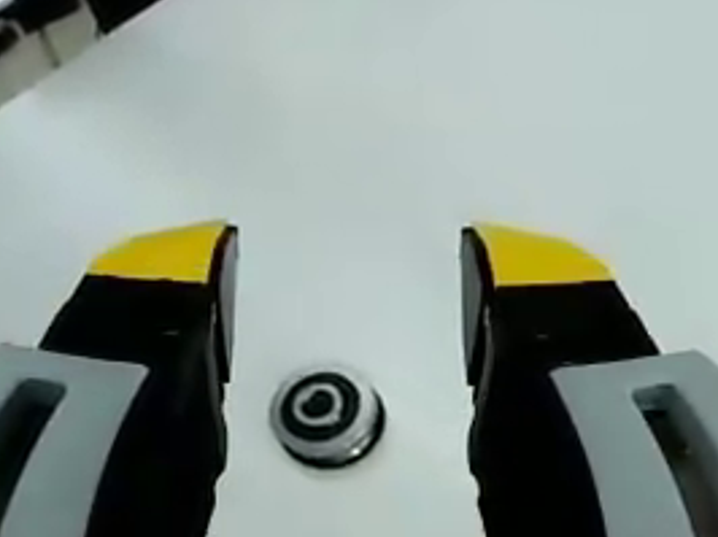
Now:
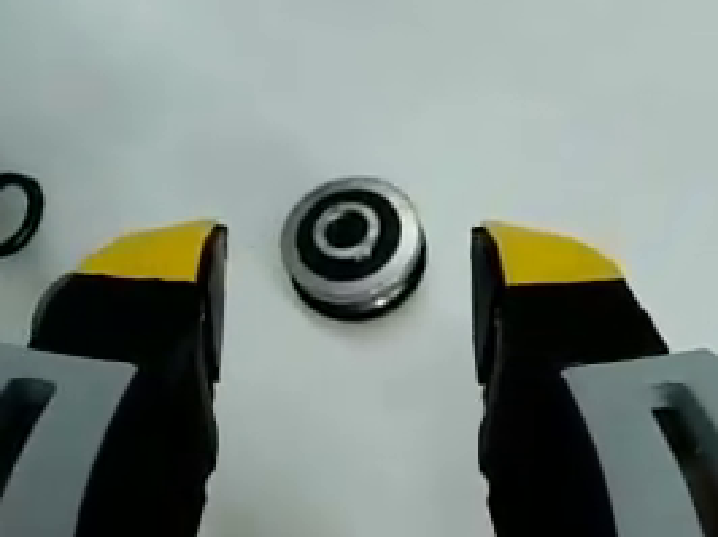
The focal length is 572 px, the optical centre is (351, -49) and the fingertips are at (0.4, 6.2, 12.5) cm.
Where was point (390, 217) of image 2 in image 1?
[352, 393]
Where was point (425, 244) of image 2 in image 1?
[382, 406]
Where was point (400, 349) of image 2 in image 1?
[373, 482]
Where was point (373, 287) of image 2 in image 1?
[346, 441]
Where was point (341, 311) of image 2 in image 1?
[321, 462]
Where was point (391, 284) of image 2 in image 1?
[360, 437]
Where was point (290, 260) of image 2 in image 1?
[276, 428]
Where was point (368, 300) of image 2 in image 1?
[343, 452]
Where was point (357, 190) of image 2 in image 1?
[325, 373]
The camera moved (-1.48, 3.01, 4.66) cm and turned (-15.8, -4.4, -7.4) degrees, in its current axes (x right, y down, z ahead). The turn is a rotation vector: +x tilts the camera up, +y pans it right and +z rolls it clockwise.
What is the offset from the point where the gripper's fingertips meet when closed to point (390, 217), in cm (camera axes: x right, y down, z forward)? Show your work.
Same point in image 1: (352, 393)
Lens distortion: too large to triangulate
Depth: about 15.1 cm
Right of the camera: about 1.1 cm
Down from the camera: about 7.6 cm
From the fingertips = (right, down, depth) - fingertips = (1.1, 7.6, 15.1) - (0.4, 6.2, 12.5) = (0.7, 1.4, 2.6) cm
Is that point where the fingertips would close? no
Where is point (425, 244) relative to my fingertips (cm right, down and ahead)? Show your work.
Same point in image 1: (382, 406)
Lens distortion: too large to triangulate
Depth: about 15.3 cm
Right of the camera: about 2.2 cm
Down from the camera: about 8.7 cm
From the fingertips = (right, down, depth) - fingertips = (2.2, 8.7, 15.3) - (0.4, 6.2, 12.5) = (1.8, 2.5, 2.8) cm
Is that point where the fingertips would close? no
